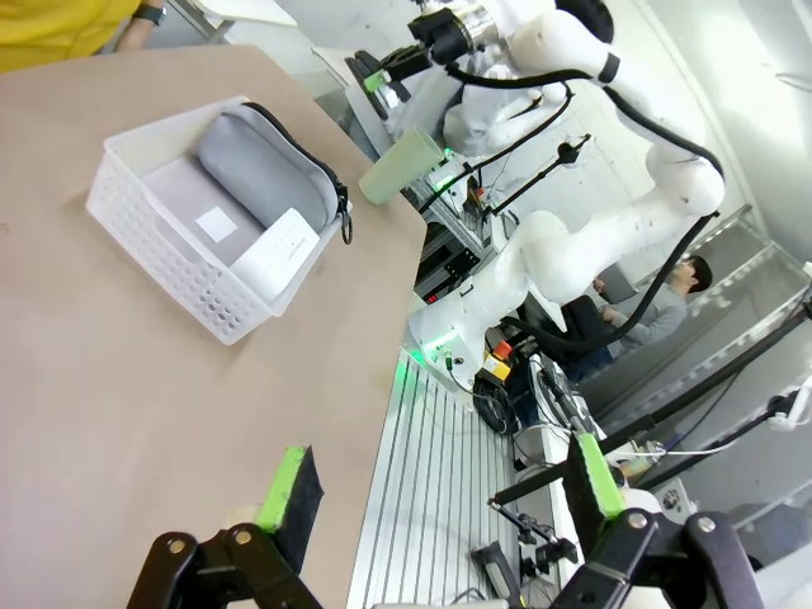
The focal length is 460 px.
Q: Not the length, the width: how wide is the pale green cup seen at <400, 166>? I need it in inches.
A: 3.2 inches.
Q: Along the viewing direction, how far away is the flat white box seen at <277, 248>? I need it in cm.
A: 40.1 centimeters.
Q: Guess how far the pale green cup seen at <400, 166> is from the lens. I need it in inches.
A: 33.6 inches.
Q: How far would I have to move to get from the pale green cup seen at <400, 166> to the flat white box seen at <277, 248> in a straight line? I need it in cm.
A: 52.2 centimeters.
